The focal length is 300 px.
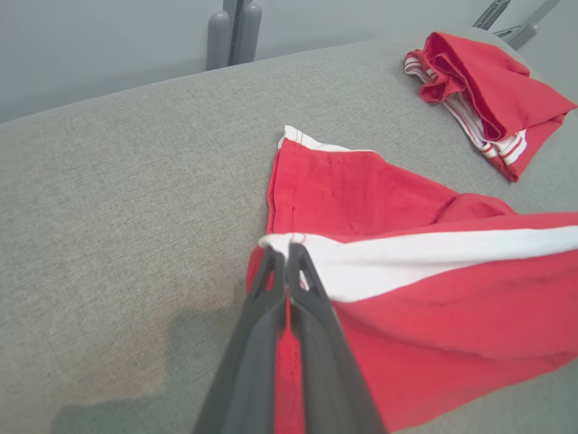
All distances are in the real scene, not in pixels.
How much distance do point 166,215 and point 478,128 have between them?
0.337 metres

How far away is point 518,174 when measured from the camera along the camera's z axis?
0.313m

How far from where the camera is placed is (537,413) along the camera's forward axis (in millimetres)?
228

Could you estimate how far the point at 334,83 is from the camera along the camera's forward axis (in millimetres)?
314

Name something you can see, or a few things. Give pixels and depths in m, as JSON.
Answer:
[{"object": "folded red garment", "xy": [486, 90], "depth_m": 0.319}]

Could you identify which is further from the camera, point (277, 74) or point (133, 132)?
point (277, 74)

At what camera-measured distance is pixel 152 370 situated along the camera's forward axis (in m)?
0.163

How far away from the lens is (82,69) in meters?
0.437

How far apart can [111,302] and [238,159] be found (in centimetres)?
13.4

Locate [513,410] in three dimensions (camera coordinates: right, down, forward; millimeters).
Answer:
(185, 158, 223)

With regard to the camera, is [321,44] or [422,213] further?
[321,44]

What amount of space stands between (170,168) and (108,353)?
5.06 inches

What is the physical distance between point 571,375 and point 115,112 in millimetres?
459

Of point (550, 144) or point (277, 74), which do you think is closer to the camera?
point (277, 74)

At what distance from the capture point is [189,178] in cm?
22.1

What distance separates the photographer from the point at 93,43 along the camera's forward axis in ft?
1.364

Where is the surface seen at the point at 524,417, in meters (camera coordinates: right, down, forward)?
(0.195, 0.166, 0.223)

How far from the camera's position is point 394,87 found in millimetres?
339
